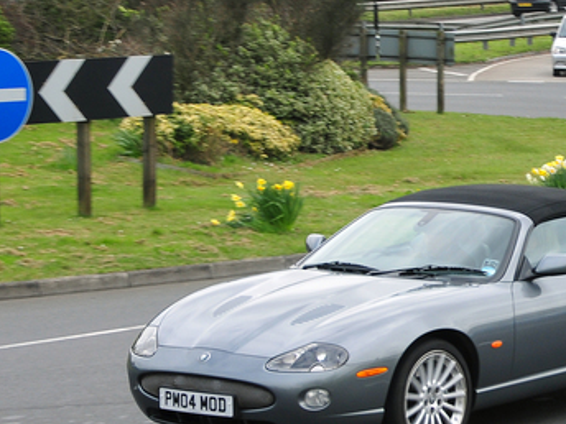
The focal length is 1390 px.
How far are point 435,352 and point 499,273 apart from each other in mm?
797

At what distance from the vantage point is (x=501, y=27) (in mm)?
51773

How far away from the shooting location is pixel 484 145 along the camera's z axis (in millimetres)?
24327

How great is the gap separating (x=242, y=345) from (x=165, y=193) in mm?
11692

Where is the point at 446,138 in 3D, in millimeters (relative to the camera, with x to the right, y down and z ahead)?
(2973, -1333, 25214)

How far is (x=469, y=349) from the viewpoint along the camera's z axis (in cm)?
734

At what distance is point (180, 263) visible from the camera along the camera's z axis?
561 inches

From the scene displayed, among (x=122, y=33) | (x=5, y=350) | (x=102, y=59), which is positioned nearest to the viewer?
(x=5, y=350)

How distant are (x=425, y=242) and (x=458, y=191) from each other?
2.18ft

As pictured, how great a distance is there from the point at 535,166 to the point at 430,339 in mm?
14477

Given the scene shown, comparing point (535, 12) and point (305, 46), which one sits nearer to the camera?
point (305, 46)

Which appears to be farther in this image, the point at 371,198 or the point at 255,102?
the point at 255,102

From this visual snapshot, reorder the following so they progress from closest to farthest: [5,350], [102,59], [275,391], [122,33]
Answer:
[275,391]
[5,350]
[102,59]
[122,33]

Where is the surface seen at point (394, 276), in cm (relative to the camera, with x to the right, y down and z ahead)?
(62, 36, 775)

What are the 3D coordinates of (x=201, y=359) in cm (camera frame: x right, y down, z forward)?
(-41, 75, 707)

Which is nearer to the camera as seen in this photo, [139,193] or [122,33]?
[139,193]

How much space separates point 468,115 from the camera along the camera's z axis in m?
29.2

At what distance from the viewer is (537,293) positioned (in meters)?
7.73

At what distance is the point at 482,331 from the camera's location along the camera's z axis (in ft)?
24.1

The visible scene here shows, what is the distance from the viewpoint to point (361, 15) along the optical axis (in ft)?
80.0

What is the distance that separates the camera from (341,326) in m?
6.99

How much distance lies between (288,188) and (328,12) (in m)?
8.64

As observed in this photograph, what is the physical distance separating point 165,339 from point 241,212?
28.8ft
